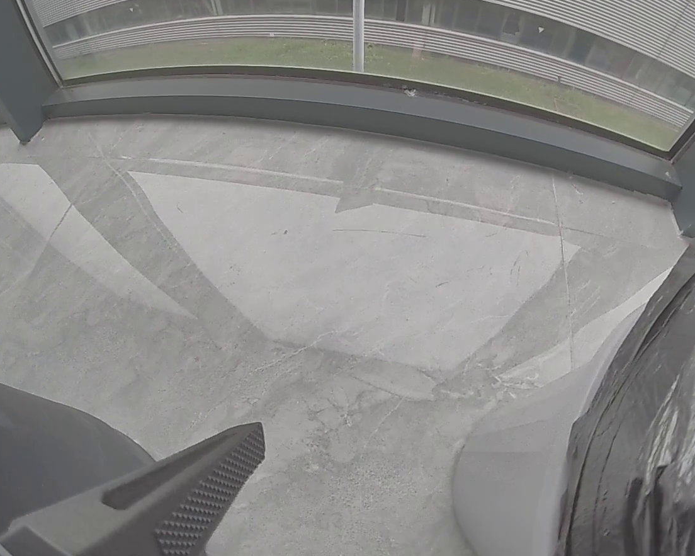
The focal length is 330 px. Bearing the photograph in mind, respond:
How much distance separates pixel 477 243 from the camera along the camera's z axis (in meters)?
0.393

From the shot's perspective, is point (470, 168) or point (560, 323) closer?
point (560, 323)

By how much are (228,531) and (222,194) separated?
0.410 meters

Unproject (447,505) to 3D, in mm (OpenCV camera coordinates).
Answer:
(87, 222, 267)

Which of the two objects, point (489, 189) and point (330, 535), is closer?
point (330, 535)

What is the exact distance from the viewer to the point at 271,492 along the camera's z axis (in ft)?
0.943

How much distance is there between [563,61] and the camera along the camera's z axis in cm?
36.6

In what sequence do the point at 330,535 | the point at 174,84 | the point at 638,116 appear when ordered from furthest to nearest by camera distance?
the point at 174,84 > the point at 638,116 > the point at 330,535

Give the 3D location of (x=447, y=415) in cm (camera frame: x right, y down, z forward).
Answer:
(9.8, 14.2, 30.6)

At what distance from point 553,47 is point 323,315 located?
0.504m

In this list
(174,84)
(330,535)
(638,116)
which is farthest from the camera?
(174,84)

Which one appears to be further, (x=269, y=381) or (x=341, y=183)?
(x=341, y=183)

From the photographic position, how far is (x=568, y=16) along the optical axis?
1.001 feet

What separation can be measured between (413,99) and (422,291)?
12.57 inches

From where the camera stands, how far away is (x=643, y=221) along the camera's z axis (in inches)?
15.41

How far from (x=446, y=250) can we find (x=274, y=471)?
31.4 centimetres

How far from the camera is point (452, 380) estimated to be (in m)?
0.322

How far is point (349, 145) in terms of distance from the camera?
1.595 feet

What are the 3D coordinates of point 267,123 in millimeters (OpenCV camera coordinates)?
(-143, -259, 524)

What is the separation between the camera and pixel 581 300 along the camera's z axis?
0.346m

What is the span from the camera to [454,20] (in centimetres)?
37.6

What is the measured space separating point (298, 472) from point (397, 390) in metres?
0.129

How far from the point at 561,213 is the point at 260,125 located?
50.7 centimetres
